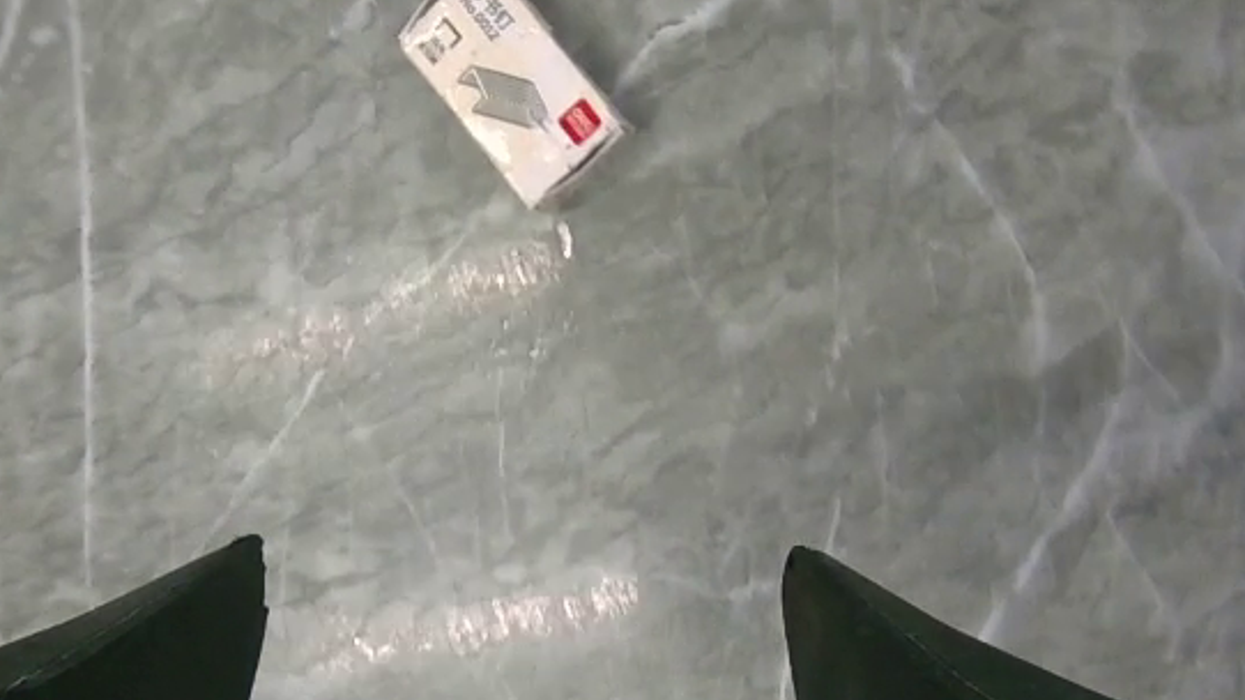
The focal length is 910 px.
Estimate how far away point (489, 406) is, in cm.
25.6
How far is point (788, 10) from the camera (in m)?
0.217
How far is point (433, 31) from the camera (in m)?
0.224
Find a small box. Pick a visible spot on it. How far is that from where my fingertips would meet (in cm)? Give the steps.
Where the fingertips would meet: pixel (520, 566), depth ≈ 14.9 cm
Small box: pixel (486, 54), depth ≈ 22.1 cm
Forward = object depth - fingertip depth = 22.1 - 14.9 = 7.2 cm
Right of the fingertips ≈ -1.1 cm
Down from the fingertips ≈ -11.7 cm
Distance = sqrt(forward^2 + right^2 + down^2) = sqrt(7.2^2 + (-1.1)^2 + (-11.7)^2) = 13.8 cm
